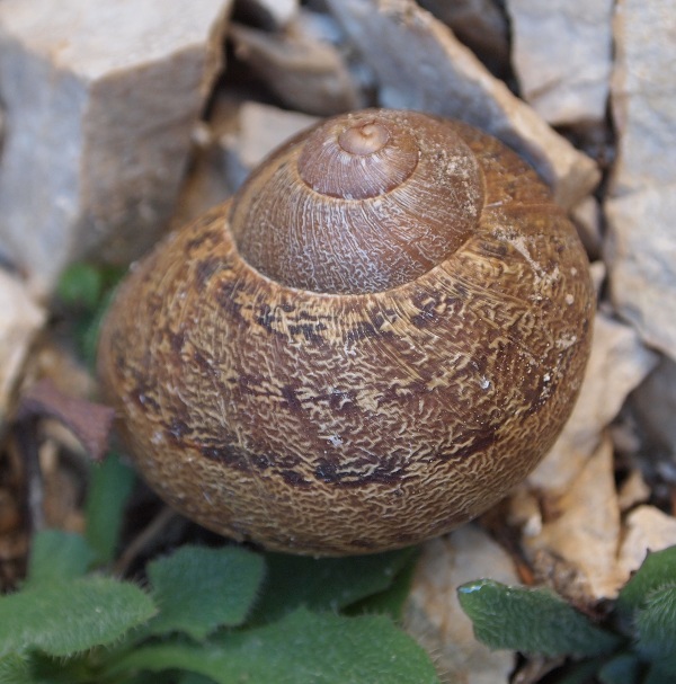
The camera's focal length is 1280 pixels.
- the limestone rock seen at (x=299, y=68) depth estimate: 0.09m
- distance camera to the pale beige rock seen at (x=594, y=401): 0.09m
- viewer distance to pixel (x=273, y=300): 0.07m
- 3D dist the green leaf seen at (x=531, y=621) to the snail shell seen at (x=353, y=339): 0.02m
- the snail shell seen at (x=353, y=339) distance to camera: 0.07m
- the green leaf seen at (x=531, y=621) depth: 0.08m
